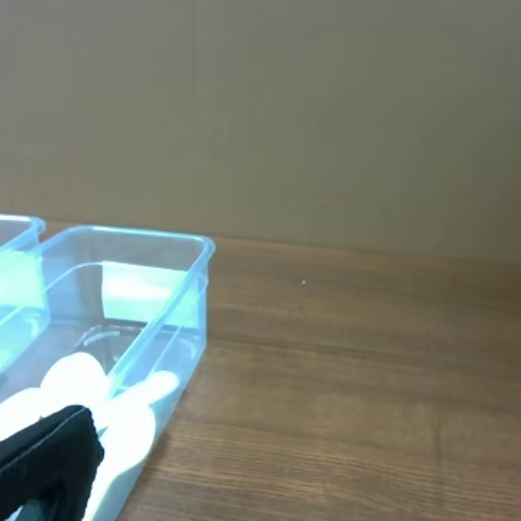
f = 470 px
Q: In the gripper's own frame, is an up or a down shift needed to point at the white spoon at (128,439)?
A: You'd move down.
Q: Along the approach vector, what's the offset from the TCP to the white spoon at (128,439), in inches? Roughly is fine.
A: About 6in.
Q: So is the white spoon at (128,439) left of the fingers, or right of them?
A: Left, I think.
